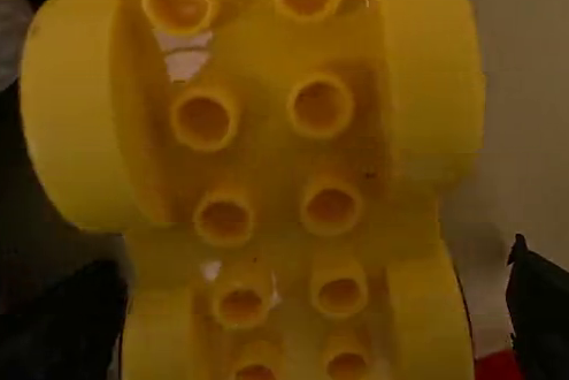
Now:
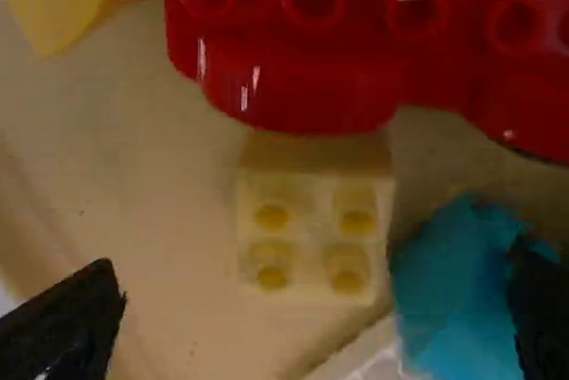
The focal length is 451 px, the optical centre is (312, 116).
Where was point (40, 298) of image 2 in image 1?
on the gripper
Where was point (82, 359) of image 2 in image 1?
on the gripper
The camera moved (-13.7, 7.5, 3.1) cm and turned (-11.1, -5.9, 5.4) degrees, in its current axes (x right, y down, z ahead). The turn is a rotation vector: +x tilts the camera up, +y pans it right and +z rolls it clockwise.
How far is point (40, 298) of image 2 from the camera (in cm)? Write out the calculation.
Same point in image 1: it moves with the camera, so can't triangulate
Estimated depth ~ 7.4 cm
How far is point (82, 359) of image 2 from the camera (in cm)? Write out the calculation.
Same point in image 1: it moves with the camera, so can't triangulate
Estimated depth ~ 8.2 cm
